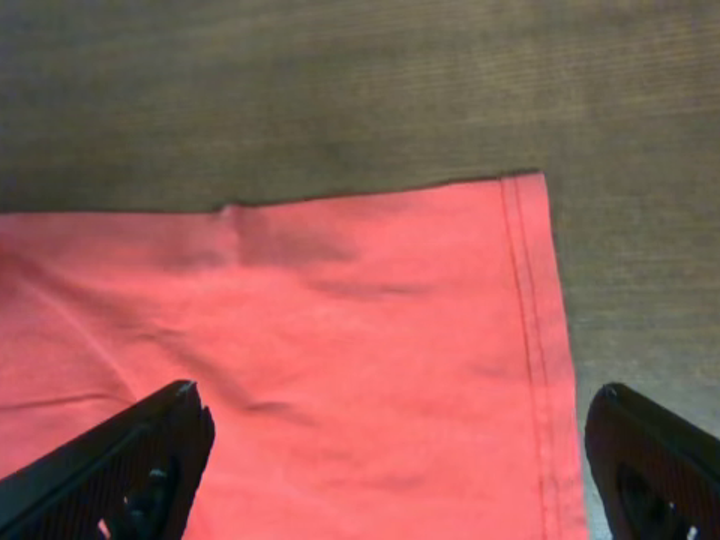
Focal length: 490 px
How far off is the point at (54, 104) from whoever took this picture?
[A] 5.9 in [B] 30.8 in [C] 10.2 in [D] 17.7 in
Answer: C
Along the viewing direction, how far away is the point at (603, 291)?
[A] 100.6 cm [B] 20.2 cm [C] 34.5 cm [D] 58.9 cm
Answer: B
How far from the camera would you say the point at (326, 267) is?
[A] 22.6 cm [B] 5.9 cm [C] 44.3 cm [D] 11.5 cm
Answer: A
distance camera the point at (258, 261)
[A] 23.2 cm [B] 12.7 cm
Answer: A
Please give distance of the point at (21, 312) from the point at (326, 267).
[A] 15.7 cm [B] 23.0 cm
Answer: A
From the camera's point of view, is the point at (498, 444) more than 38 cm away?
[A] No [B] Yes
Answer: A
